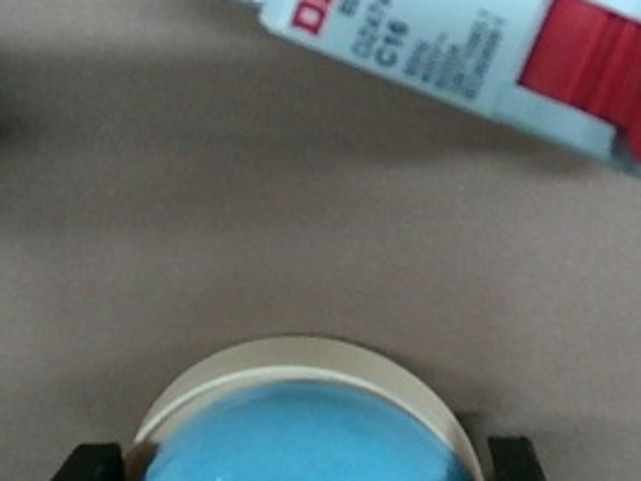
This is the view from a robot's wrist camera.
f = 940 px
Distance between the surface at <261, 40> and the surface at <639, 207> please
Round it. Tell me briefly.
approx 7 centimeters

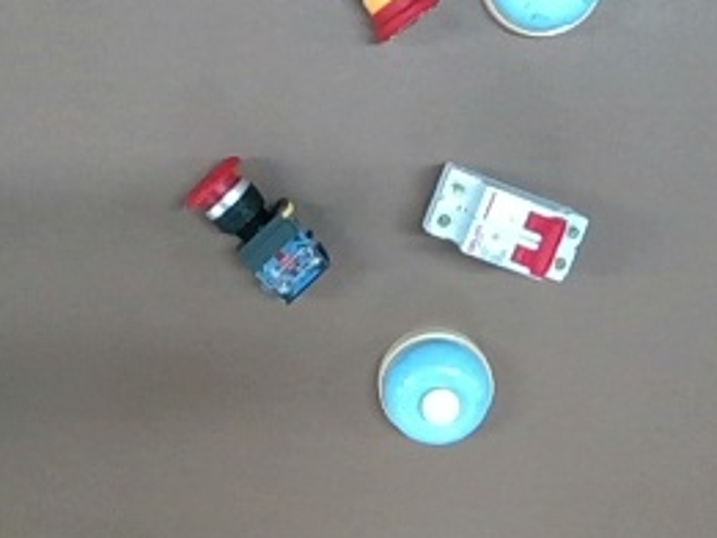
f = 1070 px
Distance between the surface at <685, 141> and the surface at <331, 72> please
Round it. Tell me briefly.
approx 20 centimeters

